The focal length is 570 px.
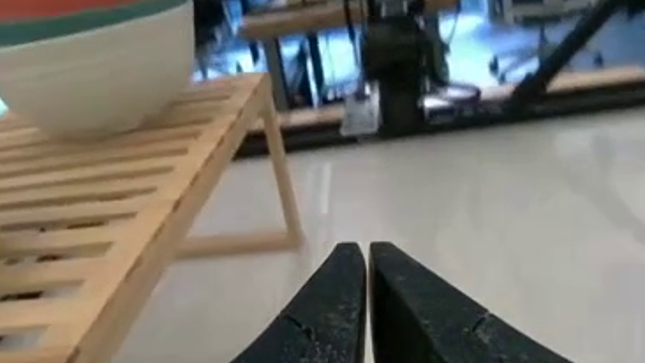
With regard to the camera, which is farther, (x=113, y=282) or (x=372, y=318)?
(x=113, y=282)

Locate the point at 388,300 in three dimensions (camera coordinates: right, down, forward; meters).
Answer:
(0.010, 0.018, 0.085)

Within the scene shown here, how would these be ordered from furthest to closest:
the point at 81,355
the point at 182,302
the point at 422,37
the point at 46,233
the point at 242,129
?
the point at 422,37
the point at 182,302
the point at 242,129
the point at 46,233
the point at 81,355

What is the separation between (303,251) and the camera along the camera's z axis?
21.93 inches

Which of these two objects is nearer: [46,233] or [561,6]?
[46,233]

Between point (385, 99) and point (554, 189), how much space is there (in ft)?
0.884

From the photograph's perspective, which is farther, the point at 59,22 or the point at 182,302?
the point at 182,302

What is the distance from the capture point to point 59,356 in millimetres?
183

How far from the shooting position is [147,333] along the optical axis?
47.5 centimetres

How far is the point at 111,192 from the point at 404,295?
0.251 metres

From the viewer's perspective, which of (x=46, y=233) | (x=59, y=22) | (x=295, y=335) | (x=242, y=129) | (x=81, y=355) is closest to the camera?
(x=295, y=335)

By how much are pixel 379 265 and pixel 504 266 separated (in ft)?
1.361

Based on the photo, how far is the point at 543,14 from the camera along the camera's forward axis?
134.43 inches

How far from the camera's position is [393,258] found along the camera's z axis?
98 mm

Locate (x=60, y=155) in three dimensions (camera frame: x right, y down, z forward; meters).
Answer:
(-0.177, -0.017, 0.380)

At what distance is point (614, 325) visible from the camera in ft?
1.306

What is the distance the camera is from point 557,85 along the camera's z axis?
81.9 centimetres

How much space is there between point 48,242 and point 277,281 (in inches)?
10.93

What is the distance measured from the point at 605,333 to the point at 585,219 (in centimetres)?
15.6

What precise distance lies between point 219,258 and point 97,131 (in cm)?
22.4

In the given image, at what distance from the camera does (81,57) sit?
0.333 m

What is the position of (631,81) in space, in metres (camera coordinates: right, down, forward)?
(0.421, -0.136, 0.780)

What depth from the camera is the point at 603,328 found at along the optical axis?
1.299 feet
